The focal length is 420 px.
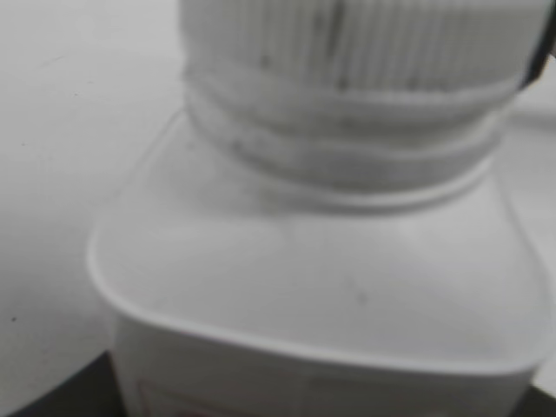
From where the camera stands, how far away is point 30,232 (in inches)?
8.33

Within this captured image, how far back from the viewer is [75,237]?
212 mm
